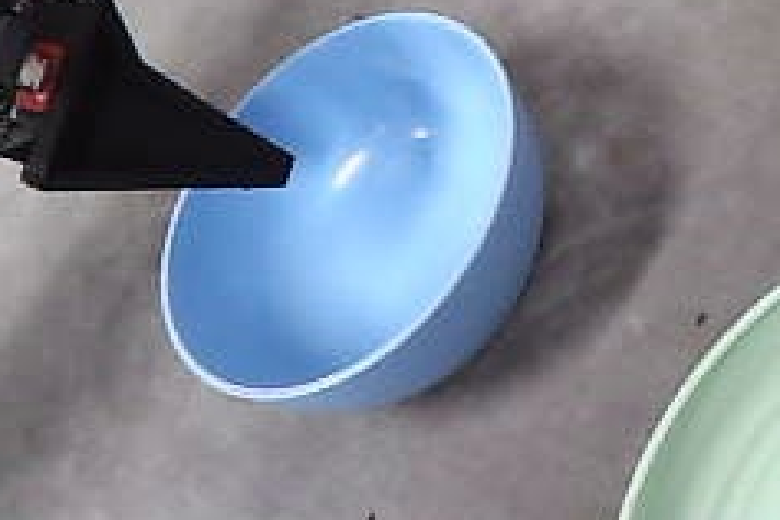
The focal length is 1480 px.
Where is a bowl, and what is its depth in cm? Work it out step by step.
Location: (343, 287)
Opposite edges: (251, 399), (480, 42)
Size in pixels = √((480 - 251)² + (399 - 42)²) = 424 px
True size ≈ 12.9 cm
Distance from the camera = focal length · true size / size in pixels = 1480 · 12.9 / 424 = 45.0 cm
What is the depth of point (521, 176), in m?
0.430
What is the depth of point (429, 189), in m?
0.495
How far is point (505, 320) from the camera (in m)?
0.462
